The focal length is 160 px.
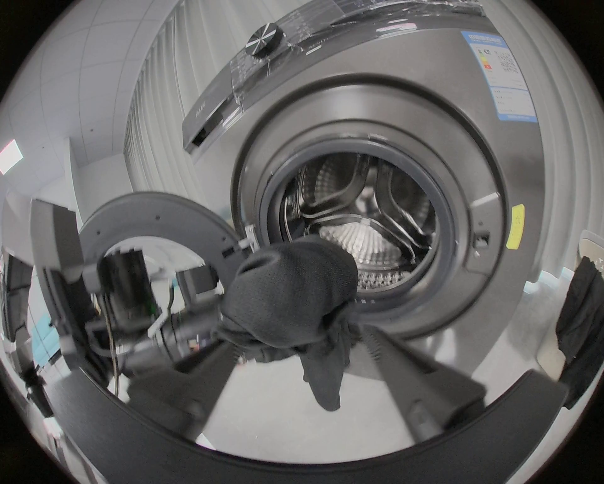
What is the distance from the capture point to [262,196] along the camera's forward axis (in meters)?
0.27

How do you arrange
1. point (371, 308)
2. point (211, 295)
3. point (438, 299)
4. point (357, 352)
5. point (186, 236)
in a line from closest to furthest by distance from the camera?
1. point (211, 295)
2. point (438, 299)
3. point (186, 236)
4. point (371, 308)
5. point (357, 352)

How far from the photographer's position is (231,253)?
0.30 metres

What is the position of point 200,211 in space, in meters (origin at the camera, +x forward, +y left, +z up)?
(0.268, 0.186, 0.056)

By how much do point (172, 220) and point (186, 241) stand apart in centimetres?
4.6

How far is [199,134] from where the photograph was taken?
0.26 m

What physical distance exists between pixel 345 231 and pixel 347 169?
0.21m

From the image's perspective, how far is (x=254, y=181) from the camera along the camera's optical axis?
0.27 metres

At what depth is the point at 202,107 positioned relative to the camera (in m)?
0.23

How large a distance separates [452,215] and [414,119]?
0.376 ft

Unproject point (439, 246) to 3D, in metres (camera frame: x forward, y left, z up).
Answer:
(0.176, -0.182, -0.006)

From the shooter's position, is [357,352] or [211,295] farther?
[357,352]

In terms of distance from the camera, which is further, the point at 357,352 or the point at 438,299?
the point at 357,352

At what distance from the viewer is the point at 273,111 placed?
0.615 ft

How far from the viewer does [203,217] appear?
269 millimetres

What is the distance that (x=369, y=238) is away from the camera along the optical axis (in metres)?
0.52

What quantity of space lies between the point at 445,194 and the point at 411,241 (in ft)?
1.16
